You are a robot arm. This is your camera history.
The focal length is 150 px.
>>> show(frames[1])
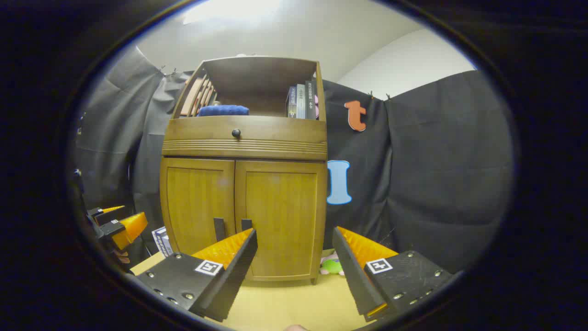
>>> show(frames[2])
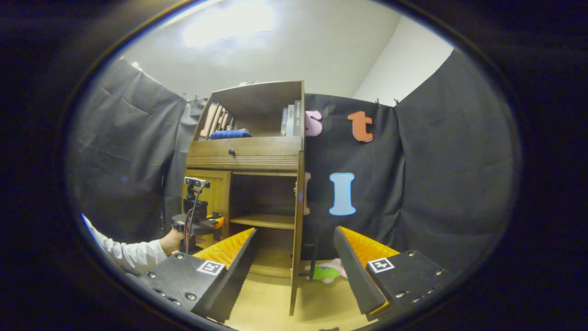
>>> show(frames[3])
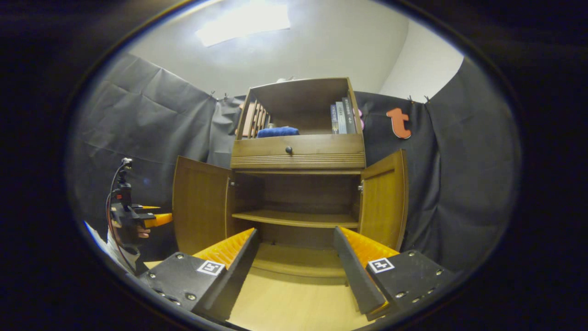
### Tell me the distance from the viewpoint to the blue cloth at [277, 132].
About 24.5 in

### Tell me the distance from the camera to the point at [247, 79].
About 75.6 in

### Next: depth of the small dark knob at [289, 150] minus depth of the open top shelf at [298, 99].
About -13.1 in

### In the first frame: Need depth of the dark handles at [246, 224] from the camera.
About 15.0 in

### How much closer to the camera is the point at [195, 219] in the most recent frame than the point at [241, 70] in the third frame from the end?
8.8 in

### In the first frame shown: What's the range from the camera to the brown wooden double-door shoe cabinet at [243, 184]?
About 15.9 in

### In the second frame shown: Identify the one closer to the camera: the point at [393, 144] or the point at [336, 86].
The point at [393, 144]

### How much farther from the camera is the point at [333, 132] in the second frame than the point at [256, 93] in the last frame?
6.8 in

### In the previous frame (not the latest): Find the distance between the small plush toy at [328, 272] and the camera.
About 19.4 in

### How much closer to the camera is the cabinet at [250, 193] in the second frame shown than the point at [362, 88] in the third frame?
48.7 in

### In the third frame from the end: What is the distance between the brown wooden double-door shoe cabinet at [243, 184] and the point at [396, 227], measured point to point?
About 43.4 in

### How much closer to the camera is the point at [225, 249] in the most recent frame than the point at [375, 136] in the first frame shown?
35.7 in

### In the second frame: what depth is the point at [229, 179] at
About 21.2 in

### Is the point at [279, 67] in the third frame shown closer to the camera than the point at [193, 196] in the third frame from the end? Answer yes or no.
No

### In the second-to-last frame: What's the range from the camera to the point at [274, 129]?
About 39.5 in

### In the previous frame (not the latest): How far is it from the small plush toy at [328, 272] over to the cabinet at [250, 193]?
About 26.6 in

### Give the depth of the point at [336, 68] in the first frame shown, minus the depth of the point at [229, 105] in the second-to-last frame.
37.7 in

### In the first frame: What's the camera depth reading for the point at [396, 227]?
About 32.6 in

